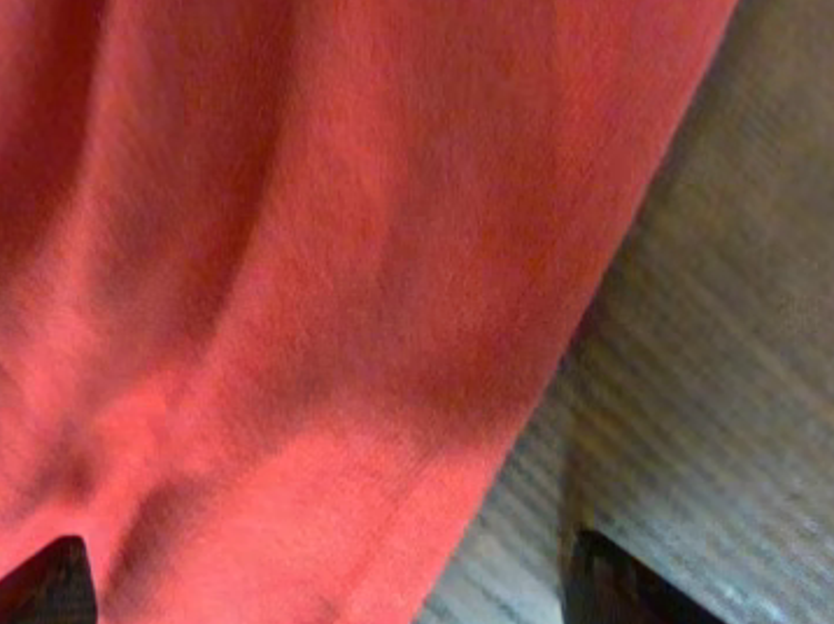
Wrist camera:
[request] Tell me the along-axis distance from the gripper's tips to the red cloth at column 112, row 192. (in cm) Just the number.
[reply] 1.5
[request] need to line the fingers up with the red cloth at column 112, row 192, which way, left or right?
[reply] left
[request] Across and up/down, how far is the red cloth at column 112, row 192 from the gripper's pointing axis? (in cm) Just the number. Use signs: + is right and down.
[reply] (-2.5, -4.5)
